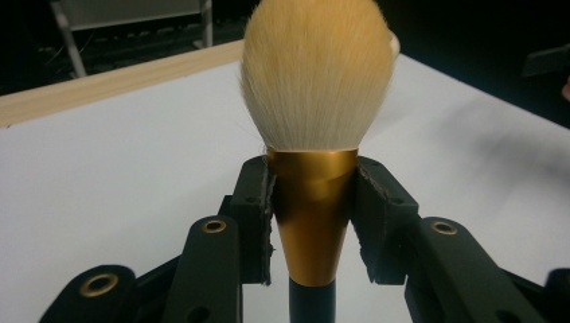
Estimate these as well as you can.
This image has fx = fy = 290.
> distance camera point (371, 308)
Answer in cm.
Around 22.0 centimeters.
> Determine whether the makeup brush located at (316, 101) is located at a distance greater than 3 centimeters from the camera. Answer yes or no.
yes
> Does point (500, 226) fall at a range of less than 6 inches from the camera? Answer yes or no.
no
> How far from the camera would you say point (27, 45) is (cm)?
It's 116.1 centimeters away.
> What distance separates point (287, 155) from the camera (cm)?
Around 8.3 centimeters.
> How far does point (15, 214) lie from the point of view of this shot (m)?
Around 0.229 meters.
